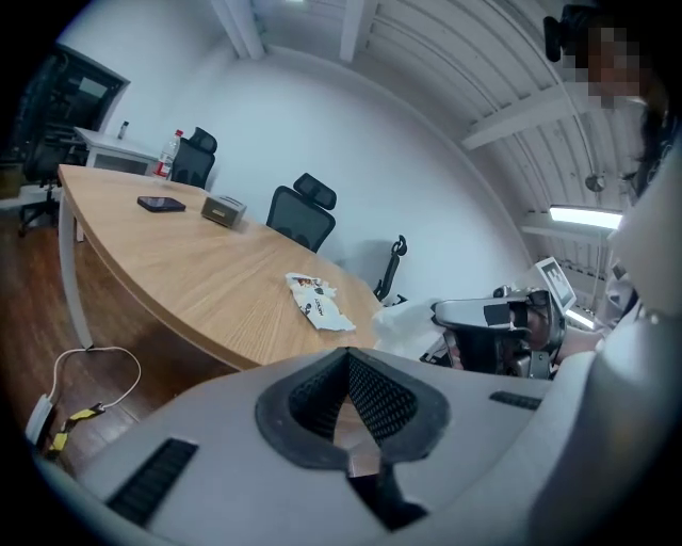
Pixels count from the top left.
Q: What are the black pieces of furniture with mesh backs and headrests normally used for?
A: They are normally used for sitting on, such as while working at a desk.
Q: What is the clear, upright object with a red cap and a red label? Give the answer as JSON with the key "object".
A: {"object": "plastic bottle"}
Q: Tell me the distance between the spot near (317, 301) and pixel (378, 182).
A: Around 1682mm
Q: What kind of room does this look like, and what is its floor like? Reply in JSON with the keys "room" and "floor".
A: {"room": "office or meeting room", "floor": "dark brown, wood-look"}
